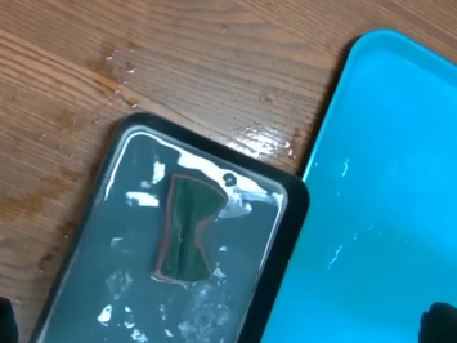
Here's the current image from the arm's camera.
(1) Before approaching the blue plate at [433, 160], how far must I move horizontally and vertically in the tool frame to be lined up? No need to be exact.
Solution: Move 24 cm to the right and 12 cm down.
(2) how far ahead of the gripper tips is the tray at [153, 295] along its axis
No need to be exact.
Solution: The tray at [153, 295]: 22 cm.
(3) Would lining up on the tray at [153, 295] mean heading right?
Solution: nope
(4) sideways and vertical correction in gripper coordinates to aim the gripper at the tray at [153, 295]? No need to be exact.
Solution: To line the gripper up with the tray at [153, 295] in its own frame, it should move 6 cm to the left and 20 cm down.
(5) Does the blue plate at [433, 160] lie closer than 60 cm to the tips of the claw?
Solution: yep
